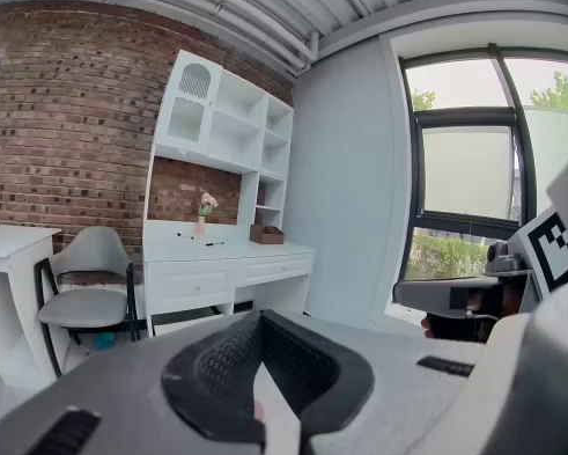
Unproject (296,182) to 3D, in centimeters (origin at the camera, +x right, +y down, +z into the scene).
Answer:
(13.4, -45.6, 174.9)

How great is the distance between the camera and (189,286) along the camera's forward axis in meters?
0.626

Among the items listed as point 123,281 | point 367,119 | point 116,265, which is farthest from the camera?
point 367,119

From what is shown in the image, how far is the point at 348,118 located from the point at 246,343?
1.754 m

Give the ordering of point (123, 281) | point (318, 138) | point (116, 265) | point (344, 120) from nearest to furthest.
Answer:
point (116, 265)
point (123, 281)
point (344, 120)
point (318, 138)

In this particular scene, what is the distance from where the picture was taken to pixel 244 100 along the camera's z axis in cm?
123.8

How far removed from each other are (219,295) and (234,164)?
2.773 feet

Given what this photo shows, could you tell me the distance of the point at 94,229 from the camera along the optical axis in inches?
27.37

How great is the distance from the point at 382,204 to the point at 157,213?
160.5cm

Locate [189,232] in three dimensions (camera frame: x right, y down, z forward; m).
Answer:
(-0.675, 0.035, 1.134)

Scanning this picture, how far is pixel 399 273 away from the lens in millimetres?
1281

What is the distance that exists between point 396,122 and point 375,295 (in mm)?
1300

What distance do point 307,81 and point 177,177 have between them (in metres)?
1.786

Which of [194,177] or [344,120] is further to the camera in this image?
[344,120]

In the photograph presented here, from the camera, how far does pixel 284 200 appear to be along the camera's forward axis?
1.463 m

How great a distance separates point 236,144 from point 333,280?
1388 mm

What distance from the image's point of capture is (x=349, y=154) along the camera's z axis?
4.528 ft

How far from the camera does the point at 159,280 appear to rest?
0.538 metres

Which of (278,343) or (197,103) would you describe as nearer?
(278,343)

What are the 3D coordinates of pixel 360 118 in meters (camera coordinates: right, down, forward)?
(0.669, -0.909, 1.312)

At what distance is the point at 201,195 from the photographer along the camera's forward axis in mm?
1252

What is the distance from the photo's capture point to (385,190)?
1.196 m

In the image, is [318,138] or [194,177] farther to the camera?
[318,138]
